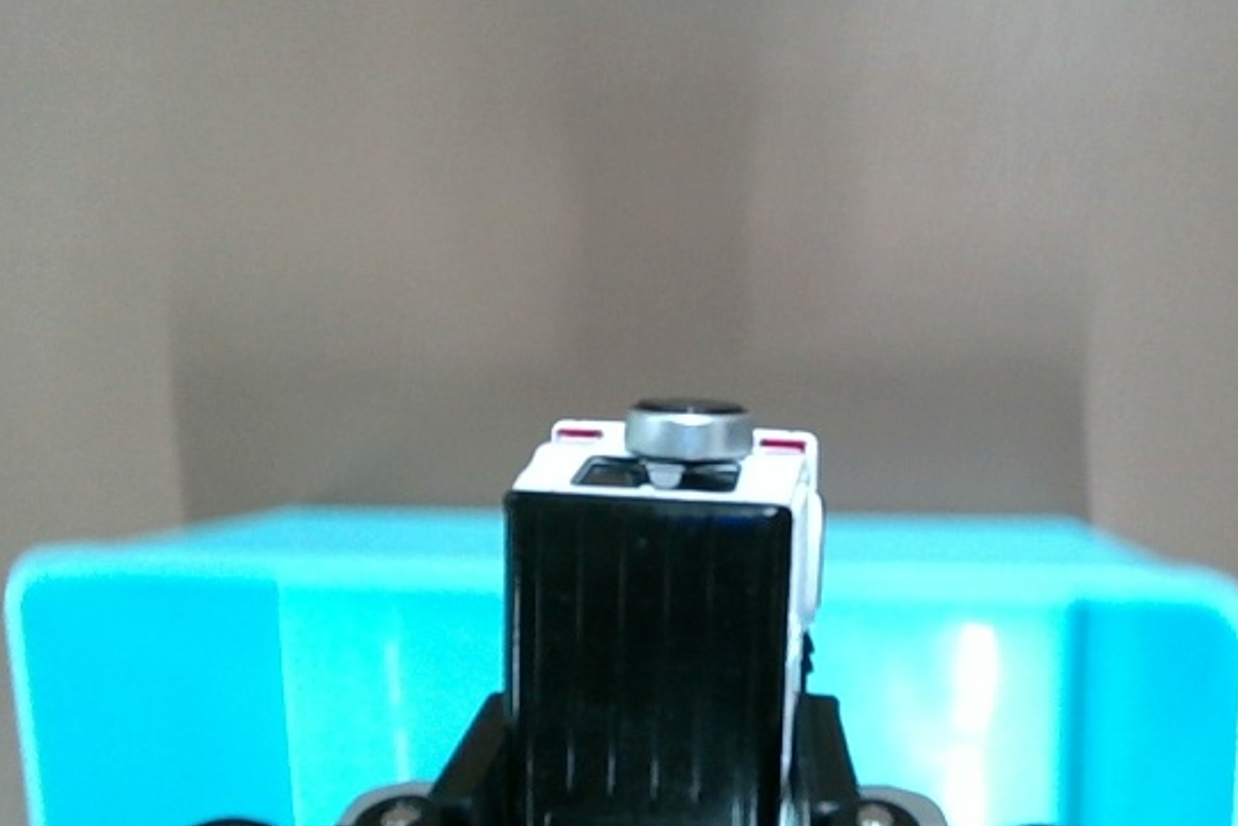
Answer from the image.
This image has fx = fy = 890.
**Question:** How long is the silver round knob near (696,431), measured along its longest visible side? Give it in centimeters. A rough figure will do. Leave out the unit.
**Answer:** 2

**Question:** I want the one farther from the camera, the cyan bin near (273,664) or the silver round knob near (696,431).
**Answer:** cyan bin

